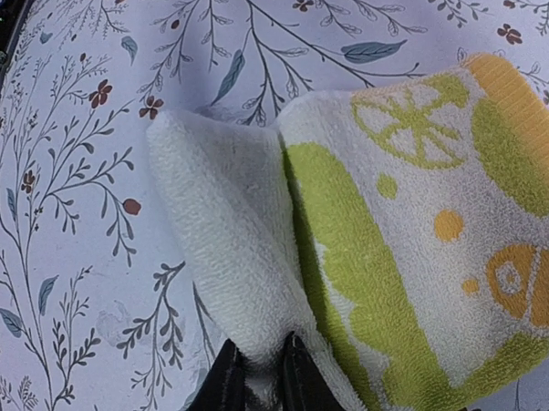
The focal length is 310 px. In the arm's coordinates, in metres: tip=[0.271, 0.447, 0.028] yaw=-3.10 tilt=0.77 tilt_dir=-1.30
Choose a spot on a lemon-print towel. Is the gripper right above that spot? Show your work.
Lemon-print towel: pixel (418, 178)
Spot straight below the gripper: (273, 339)
Error right in the image ≈ 0.059 m
Error up in the image ≈ 0.057 m
Image right, in the arm's axes = (cos(yaw), sin(yaw)) = (cos(-3.10), sin(-3.10)) = (-0.999, -0.042)
Image up, in the arm's axes = (-sin(yaw), cos(yaw)) = (0.042, -0.999)
Move = error right * image right + error up * image up = 0.059 * (-0.999, -0.042) + 0.057 * (0.042, -0.999) = (-0.057, -0.059) m
Goal = tip + move = (0.271, 0.447) + (-0.057, -0.059) = (0.214, 0.388) m
Length of the move = sqrt((-0.057)^2 + (-0.059)^2) = 0.082 m
Lined up (within 0.02 m)? 0.082 >= 0.02, so no
